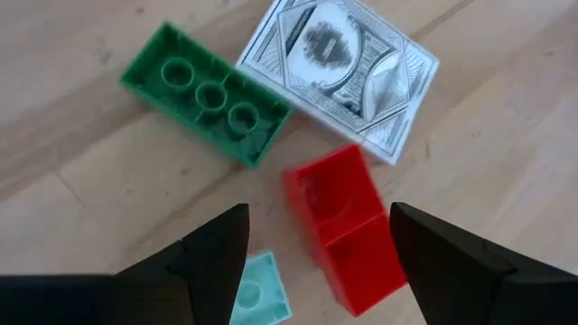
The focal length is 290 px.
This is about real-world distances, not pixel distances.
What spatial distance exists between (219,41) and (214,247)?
11.4cm

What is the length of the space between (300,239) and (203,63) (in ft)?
0.312

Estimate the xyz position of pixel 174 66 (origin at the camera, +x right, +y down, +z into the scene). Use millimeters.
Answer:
(-47, -40, 119)

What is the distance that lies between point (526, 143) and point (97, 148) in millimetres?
258

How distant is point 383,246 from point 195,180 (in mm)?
90

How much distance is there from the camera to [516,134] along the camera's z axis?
0.197 meters

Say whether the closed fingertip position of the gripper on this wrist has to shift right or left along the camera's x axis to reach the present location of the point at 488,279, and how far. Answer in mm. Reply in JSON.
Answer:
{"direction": "right", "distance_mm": 30}

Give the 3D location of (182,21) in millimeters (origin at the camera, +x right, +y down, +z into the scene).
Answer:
(-53, -71, 143)

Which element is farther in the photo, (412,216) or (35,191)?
(35,191)

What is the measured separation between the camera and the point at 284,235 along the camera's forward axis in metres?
0.147

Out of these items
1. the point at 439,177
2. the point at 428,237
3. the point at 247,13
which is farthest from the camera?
the point at 439,177

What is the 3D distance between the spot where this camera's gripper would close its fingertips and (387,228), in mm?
37

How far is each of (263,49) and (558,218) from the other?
0.228m

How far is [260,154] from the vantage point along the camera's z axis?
0.412 ft

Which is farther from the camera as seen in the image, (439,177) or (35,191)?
(439,177)

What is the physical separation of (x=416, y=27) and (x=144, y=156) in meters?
0.175

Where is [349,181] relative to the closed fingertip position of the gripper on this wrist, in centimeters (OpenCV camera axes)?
(1.5, -1.1, 2.0)

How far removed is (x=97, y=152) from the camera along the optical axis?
128 millimetres

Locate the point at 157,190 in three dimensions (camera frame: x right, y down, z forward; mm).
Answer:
(-61, 12, 133)

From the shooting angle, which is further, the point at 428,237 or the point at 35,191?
the point at 35,191

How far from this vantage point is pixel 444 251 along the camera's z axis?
73 millimetres

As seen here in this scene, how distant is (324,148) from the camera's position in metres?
0.158

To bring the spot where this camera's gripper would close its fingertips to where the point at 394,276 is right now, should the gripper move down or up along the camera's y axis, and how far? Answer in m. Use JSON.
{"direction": "down", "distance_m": 0.030}

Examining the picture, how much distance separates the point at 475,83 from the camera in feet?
0.627

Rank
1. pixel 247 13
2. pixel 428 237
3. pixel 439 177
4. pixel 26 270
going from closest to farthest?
1. pixel 428 237
2. pixel 26 270
3. pixel 247 13
4. pixel 439 177

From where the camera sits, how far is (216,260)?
7.1cm

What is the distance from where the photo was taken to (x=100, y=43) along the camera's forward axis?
0.132 meters
